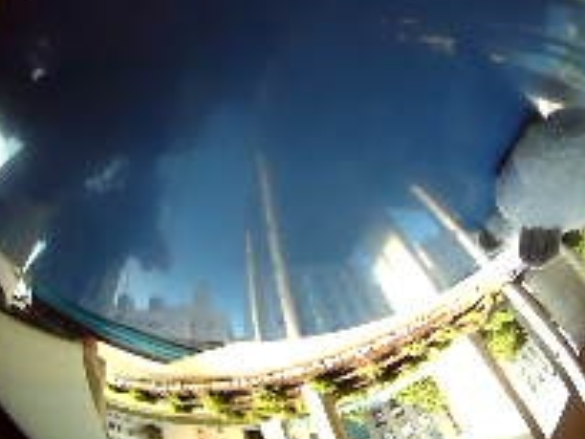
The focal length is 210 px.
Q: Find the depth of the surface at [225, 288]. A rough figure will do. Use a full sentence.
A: The camera is separated from the surface at [225, 288] by 96 mm.
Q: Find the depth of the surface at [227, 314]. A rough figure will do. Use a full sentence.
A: The camera is separated from the surface at [227, 314] by 116 mm.
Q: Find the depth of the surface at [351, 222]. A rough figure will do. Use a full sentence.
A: The camera is separated from the surface at [351, 222] by 82 mm.
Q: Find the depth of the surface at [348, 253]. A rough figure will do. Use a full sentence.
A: The camera is separated from the surface at [348, 253] by 97 mm.
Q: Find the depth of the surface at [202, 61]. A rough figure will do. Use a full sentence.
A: The camera is separated from the surface at [202, 61] by 36 mm.
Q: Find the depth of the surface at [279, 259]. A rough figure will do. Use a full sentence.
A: The camera is separated from the surface at [279, 259] by 88 mm.
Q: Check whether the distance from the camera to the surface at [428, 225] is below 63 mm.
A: no
